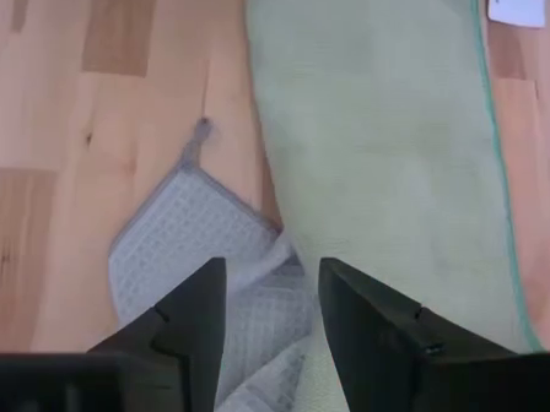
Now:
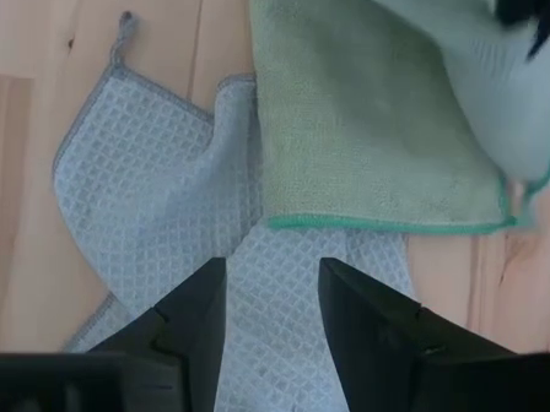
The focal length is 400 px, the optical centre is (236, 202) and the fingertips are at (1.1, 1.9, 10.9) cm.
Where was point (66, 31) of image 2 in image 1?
[86, 126]
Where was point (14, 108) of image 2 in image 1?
[38, 199]
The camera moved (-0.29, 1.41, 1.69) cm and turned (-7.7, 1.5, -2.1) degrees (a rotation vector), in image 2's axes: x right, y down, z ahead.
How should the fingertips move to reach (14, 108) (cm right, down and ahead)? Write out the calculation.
Same point in image 1: (38, 199)
Lens distortion: small
Corrected for the turn = (38, 199) rotated by (7.7, -1.5, 2.1) degrees = (24, 137)
Shift in y = 137 - 108 = 29 px
Pixels from centre = 137 - 202 = -65 px
Depth = (focal length * move down - pixels from centre * move ahead) / shift = (400 * 1.41 - (-65) * 1.69) / 29 = (564 - (-109.85)) / 29 = 673.85 / 29 = 23.2 cm
Right of the camera = (x - centre x) * depth / focal length = (14 - 236) * 23.2 / 400 = -12.9 cm
Down from the camera = (y - centre y) * depth / focal length = (108 - 202) * 23.2 / 400 = -5.5 cm
Offset = (right, down, depth) - fingertips = (-12.9, -5.5, 23.2) - (1.1, 1.9, 10.9) = (-14.0, -7.4, 12.3) cm
If I closed now, would that point be between the fingertips? no
